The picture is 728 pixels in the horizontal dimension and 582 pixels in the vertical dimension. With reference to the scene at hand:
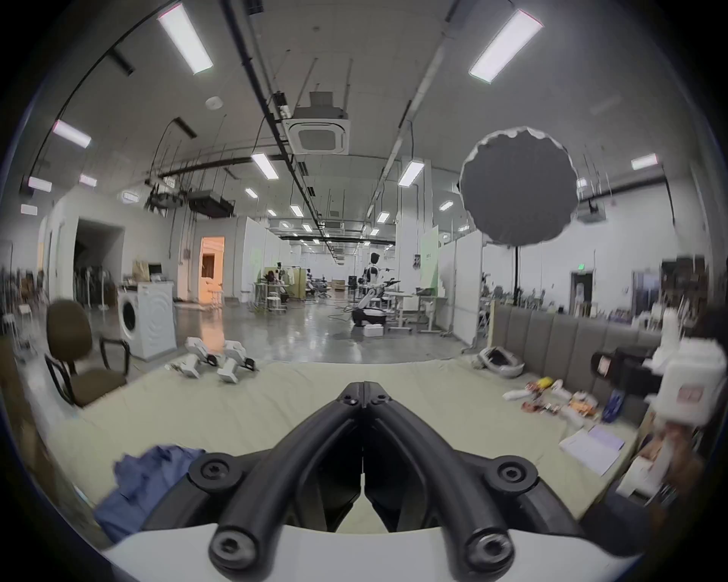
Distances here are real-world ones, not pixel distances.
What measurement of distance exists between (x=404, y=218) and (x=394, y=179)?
153.2 centimetres

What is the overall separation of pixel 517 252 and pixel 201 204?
302.24 inches

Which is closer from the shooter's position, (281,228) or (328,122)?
(328,122)

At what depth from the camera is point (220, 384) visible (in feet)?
2.464

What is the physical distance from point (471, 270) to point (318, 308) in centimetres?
466.8

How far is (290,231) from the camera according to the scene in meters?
7.636

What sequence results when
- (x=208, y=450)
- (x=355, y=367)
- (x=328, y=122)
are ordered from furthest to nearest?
(x=328, y=122) > (x=355, y=367) > (x=208, y=450)

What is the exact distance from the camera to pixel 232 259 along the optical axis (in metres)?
6.260

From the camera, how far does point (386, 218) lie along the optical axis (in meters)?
7.447

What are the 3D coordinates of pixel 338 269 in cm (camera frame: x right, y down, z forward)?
(-90.7, -80.6, 754.7)

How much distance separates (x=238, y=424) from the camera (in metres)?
0.527

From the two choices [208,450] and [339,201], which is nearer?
[208,450]

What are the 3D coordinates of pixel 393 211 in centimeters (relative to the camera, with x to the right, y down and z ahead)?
(104.8, -282.7, 722.5)

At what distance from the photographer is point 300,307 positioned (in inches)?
258.19

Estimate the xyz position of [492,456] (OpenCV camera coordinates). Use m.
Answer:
(0.353, 0.453, 0.407)

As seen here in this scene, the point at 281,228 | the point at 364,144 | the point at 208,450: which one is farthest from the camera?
the point at 281,228

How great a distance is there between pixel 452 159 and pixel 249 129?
5.822 metres

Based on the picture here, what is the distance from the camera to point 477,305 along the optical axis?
2.796m

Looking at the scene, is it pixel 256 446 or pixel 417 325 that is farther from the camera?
pixel 417 325

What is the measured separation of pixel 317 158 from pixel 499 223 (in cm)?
685.4

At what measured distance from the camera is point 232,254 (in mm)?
6256

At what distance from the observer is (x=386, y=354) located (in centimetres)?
285.0

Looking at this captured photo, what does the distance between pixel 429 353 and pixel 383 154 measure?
5911 millimetres
